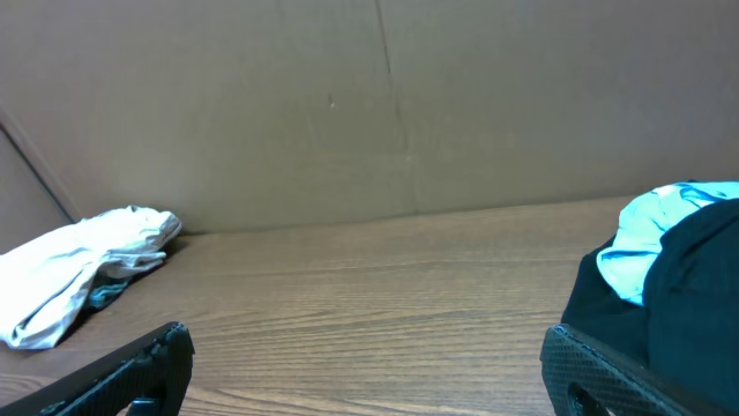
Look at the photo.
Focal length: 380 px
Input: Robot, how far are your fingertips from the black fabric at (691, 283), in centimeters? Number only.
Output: 37.3
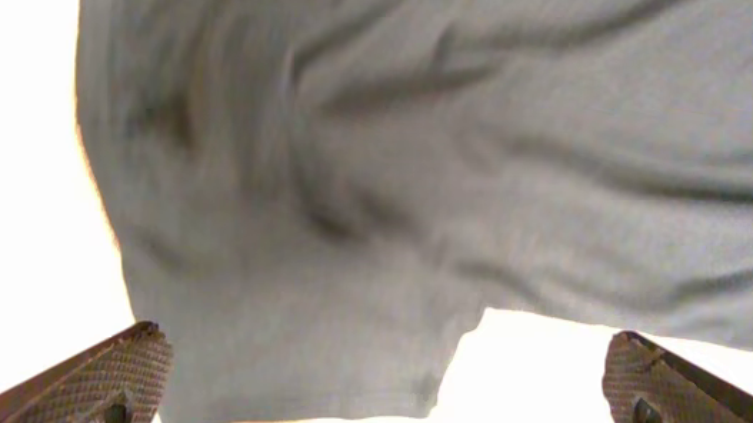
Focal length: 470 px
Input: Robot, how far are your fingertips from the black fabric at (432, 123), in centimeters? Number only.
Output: 12.4
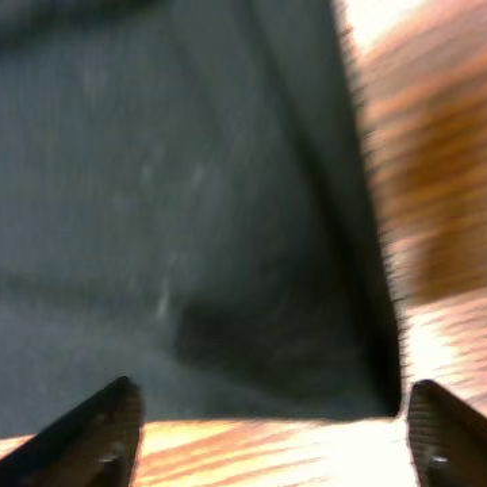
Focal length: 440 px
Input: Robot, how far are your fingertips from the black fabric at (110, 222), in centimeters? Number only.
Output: 7.1
